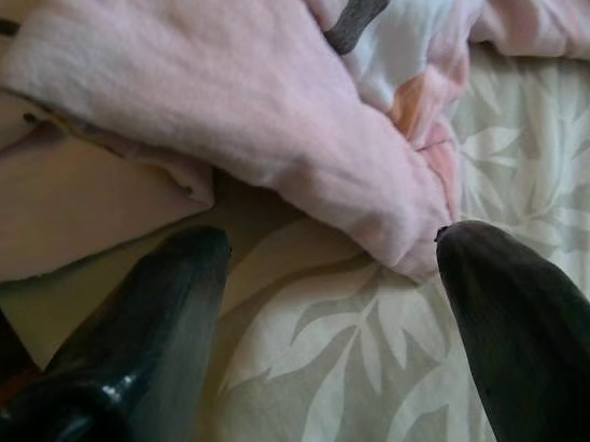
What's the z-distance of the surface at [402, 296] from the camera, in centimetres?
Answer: about 16.6 centimetres
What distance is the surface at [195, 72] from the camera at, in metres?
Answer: about 0.076 metres
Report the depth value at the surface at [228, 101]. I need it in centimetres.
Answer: about 7.8 centimetres
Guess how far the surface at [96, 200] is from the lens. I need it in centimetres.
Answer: about 13.0 centimetres
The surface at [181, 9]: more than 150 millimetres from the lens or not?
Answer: no
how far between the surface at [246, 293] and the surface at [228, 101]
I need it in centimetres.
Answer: about 8.4 centimetres
